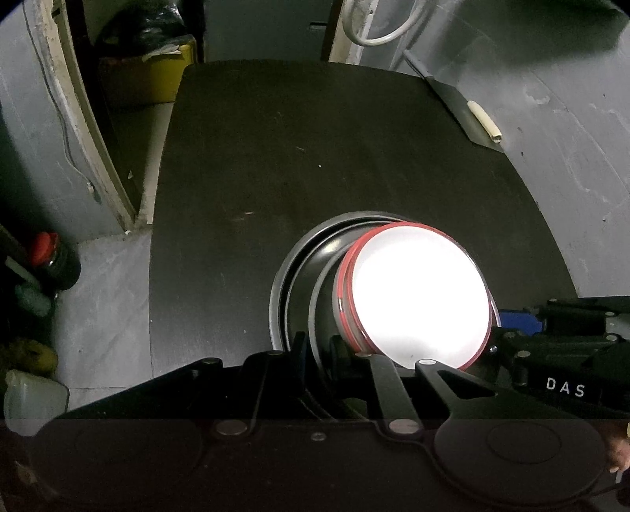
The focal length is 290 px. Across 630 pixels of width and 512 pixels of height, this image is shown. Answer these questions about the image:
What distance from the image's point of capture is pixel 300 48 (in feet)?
2.748

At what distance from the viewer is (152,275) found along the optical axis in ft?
0.630

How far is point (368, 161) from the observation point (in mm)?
288

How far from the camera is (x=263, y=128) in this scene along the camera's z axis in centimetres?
28.1

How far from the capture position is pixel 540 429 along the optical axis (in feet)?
0.146

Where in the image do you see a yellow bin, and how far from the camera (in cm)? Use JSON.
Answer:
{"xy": [158, 79], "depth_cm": 110.2}

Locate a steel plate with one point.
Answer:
(284, 276)

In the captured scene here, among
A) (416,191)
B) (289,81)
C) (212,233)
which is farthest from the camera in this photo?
(289,81)

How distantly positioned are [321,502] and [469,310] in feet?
0.427

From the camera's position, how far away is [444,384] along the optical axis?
0.074m

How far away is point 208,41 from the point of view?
73.5 centimetres

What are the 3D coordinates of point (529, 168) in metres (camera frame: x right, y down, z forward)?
(0.318, -0.152, 0.340)

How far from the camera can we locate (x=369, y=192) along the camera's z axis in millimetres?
268

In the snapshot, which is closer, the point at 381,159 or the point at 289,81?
the point at 381,159

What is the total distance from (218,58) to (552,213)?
1077 mm

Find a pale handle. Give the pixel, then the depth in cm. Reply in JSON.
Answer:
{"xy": [484, 122], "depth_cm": 38.0}

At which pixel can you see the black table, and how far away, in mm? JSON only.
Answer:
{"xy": [315, 158], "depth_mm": 275}

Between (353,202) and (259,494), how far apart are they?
24.4cm

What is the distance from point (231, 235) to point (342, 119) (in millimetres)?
201

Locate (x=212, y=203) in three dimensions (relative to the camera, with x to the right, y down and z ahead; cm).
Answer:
(-8.6, -5.4, 22.9)

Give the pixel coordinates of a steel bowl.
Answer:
[323,292]

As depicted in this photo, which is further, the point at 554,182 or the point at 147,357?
the point at 147,357
